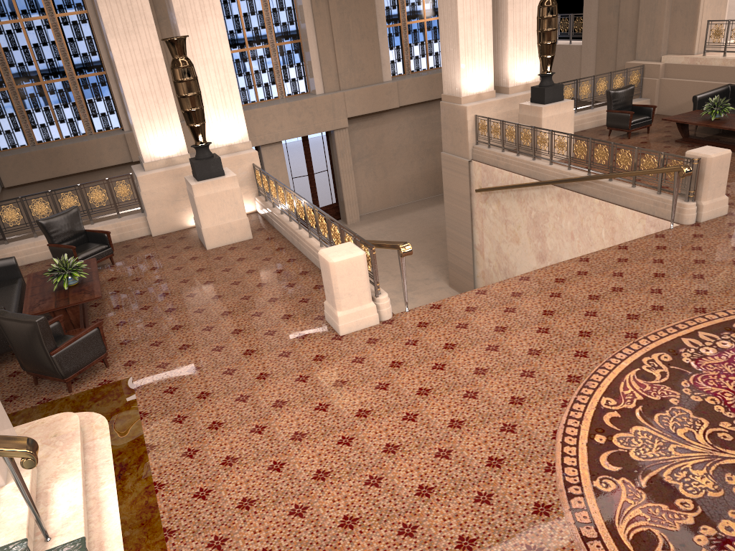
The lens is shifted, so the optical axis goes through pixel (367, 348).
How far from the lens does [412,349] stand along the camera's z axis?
6.04 m

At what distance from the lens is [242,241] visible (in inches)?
372

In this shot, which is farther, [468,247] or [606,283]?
[468,247]

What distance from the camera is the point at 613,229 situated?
900 centimetres

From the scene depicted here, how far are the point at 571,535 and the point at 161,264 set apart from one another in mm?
7020

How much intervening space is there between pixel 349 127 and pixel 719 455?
15.9 meters

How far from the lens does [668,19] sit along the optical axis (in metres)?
12.7

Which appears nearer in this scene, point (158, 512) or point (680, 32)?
point (158, 512)

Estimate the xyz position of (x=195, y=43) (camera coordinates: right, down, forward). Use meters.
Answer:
(-2.60, -4.61, 9.57)

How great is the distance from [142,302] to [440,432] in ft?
15.3

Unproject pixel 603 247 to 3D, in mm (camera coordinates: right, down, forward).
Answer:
(3469, -1485, 9303)

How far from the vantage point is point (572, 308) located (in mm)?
6351

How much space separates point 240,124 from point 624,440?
819cm

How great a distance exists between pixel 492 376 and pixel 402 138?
593 inches

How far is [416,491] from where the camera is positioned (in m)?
4.36

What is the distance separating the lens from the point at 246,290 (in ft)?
25.5

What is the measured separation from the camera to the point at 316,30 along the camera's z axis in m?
16.5

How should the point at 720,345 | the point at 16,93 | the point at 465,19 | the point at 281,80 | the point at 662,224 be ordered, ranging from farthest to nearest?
the point at 281,80 > the point at 16,93 > the point at 465,19 > the point at 662,224 > the point at 720,345

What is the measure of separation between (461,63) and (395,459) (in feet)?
29.8

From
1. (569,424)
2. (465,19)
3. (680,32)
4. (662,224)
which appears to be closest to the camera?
(569,424)

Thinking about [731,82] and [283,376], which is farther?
[731,82]

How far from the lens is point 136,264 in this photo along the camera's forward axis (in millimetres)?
9133

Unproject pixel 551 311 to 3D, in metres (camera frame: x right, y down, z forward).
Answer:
(1.85, -0.37, 6.37)
